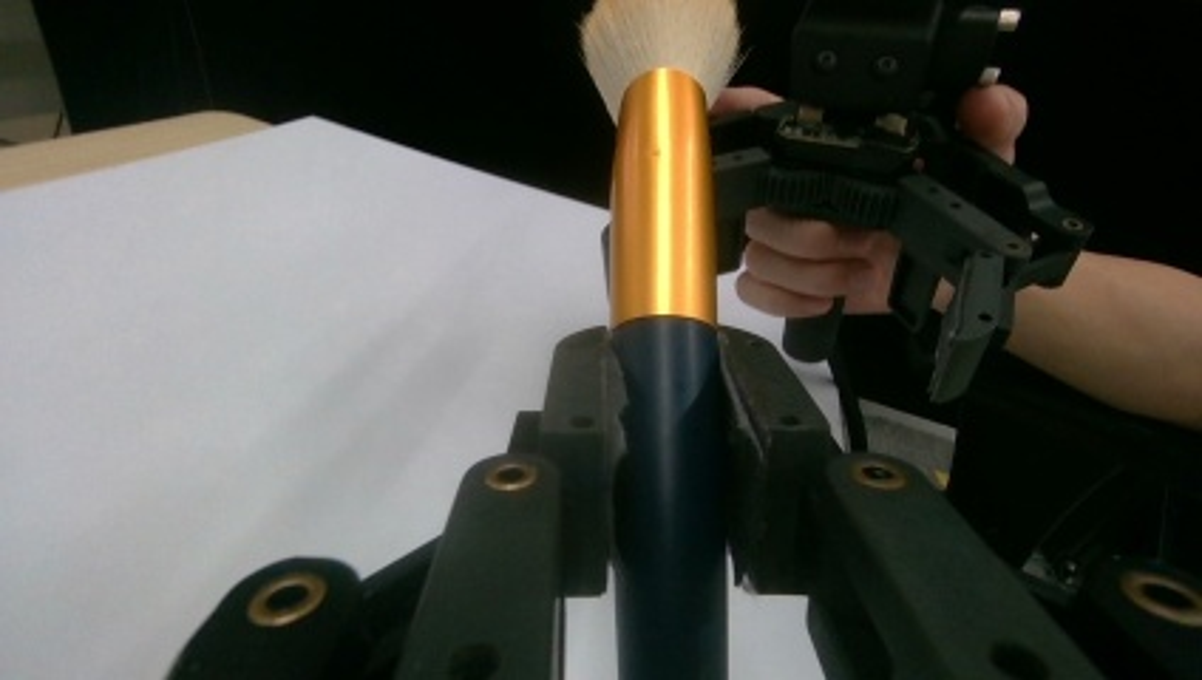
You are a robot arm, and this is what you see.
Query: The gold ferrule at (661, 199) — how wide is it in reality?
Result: 15 mm.
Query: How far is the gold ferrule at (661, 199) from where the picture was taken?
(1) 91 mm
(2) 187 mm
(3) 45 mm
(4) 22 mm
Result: 1
